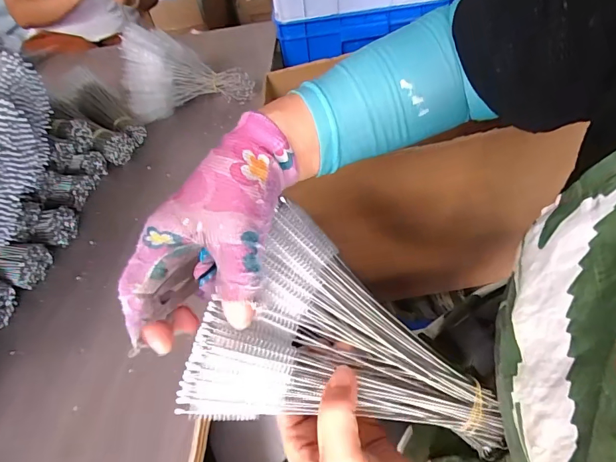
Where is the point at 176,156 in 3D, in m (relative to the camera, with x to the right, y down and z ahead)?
(-0.203, -0.115, 0.627)

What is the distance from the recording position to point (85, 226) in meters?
0.531

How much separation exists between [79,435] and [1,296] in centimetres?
19.0

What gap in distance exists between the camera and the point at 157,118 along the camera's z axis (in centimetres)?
72.2

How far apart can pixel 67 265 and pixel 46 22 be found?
124.2cm

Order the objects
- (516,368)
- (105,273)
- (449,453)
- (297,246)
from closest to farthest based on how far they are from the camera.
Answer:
(516,368), (297,246), (449,453), (105,273)

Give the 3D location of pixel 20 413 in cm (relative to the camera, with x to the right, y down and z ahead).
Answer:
(-24.6, 15.7, 34.6)

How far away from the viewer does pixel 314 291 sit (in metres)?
0.268

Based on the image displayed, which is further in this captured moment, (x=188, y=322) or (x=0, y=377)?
(x=0, y=377)

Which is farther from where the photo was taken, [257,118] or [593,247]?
[257,118]

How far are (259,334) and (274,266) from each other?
44 mm

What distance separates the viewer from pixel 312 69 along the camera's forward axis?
749 mm

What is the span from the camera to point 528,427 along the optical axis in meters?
0.191

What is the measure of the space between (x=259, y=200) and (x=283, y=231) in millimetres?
43

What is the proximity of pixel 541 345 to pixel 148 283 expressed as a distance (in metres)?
0.216

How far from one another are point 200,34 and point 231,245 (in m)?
1.078

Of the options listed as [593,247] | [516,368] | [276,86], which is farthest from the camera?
[276,86]

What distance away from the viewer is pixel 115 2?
4.336ft

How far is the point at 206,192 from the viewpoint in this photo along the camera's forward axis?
238mm

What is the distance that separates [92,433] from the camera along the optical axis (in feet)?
1.063

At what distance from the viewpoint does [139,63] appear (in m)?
0.672

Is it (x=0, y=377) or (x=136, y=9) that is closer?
(x=0, y=377)

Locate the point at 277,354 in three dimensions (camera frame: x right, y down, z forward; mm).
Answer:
(-18, 75, 243)
